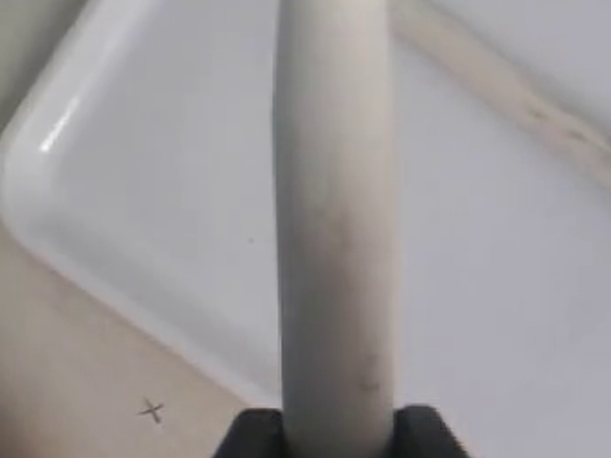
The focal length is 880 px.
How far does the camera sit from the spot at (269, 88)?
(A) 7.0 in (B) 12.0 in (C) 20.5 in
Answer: B
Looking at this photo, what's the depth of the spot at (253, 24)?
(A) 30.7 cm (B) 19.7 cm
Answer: A
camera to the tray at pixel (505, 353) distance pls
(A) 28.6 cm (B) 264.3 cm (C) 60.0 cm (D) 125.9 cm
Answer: A
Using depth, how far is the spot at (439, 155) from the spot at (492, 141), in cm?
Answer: 1.8 cm.
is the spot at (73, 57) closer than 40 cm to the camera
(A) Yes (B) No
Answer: A
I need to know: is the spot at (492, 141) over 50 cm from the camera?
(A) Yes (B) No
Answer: B
